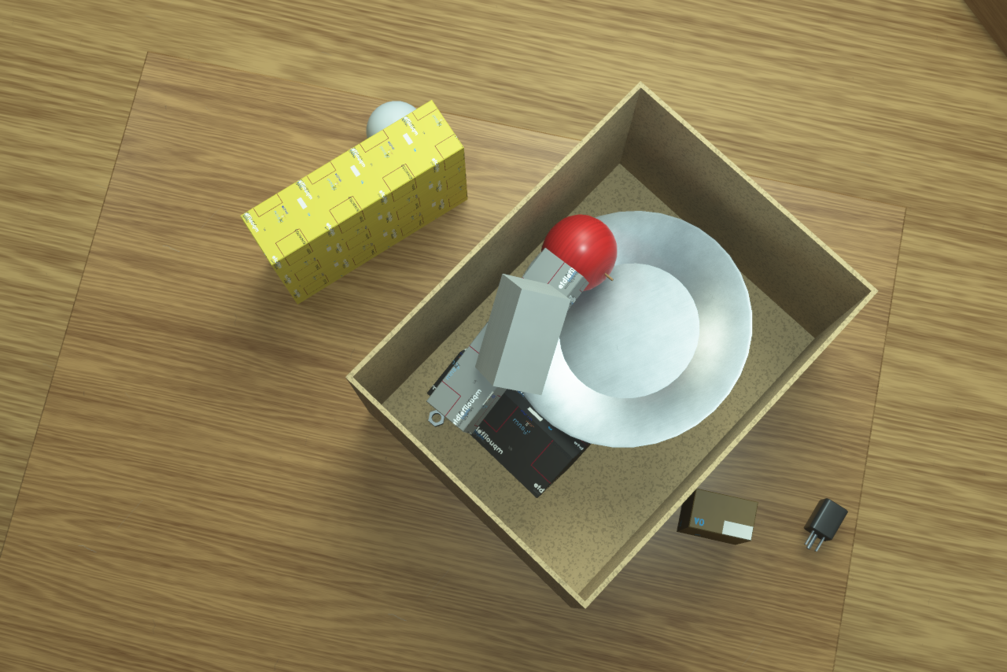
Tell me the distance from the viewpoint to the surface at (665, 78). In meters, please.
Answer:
2.36
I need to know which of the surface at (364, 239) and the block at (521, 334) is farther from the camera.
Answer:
surface at (364, 239)
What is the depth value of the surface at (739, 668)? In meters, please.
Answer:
1.33
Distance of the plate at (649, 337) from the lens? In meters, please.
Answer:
1.29
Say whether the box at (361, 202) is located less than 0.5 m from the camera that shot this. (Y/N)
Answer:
N
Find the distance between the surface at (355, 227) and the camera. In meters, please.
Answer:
1.29
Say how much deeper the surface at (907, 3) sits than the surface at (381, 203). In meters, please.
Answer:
1.12
